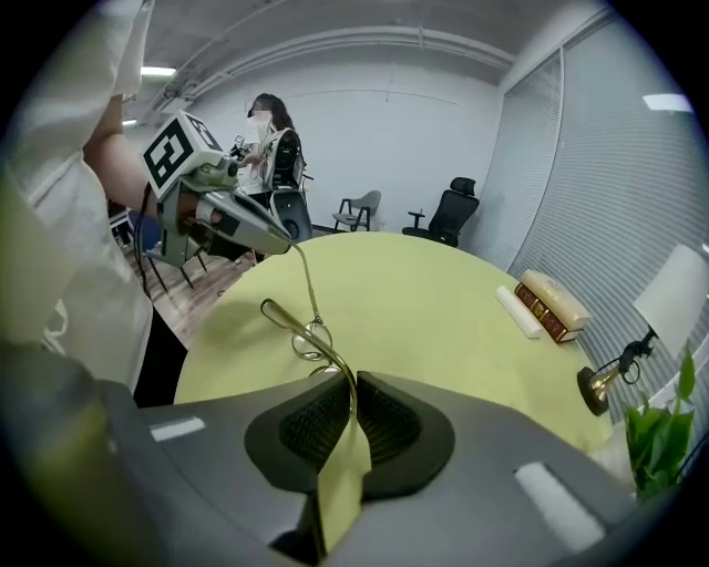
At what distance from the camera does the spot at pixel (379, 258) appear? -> Approx. 0.46 meters.
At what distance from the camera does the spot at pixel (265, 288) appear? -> Approx. 0.29 meters.
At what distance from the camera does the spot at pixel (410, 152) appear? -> Approx. 1.72 meters.
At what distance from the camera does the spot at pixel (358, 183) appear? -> Approx. 2.16 meters.
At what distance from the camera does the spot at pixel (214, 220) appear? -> Approx. 0.13 meters.
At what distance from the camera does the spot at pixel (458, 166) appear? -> Approx. 1.59 meters.
